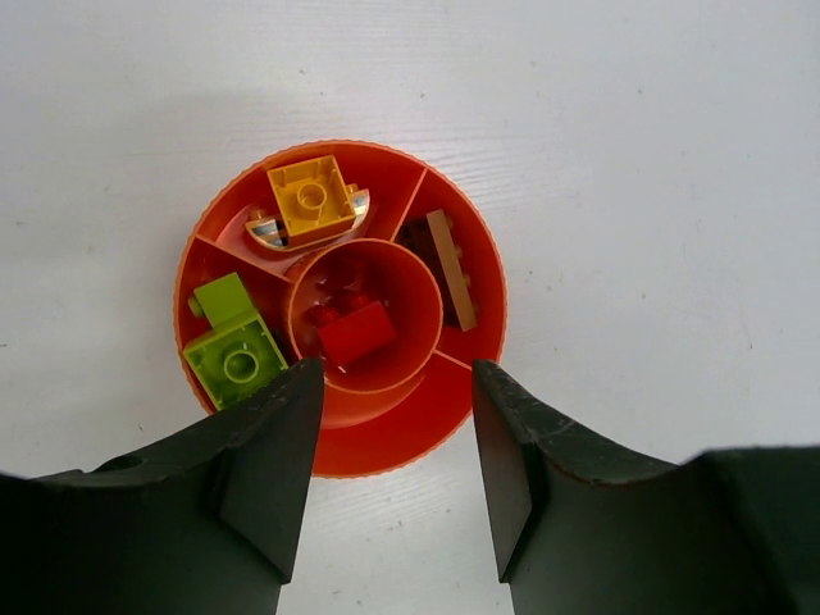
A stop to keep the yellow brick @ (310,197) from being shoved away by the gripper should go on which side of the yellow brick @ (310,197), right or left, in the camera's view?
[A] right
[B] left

[B]

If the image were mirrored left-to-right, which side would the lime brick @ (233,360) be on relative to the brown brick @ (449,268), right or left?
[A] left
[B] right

[B]

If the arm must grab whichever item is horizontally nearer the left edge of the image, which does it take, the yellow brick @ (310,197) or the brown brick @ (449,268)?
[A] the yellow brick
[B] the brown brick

[A]

